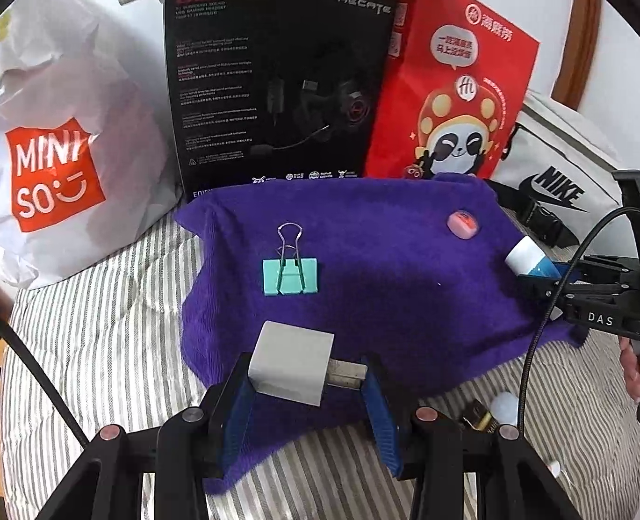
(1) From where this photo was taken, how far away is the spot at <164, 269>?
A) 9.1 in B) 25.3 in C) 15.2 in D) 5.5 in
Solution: A)
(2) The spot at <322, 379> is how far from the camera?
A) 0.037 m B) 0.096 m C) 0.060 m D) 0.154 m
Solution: B)
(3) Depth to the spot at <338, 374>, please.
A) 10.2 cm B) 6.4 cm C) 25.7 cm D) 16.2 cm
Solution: A)
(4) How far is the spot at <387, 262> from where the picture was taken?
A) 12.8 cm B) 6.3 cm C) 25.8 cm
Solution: C)
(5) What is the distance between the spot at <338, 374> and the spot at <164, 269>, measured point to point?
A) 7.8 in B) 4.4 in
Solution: A)
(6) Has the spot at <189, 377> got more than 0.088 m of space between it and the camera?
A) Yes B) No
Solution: A)
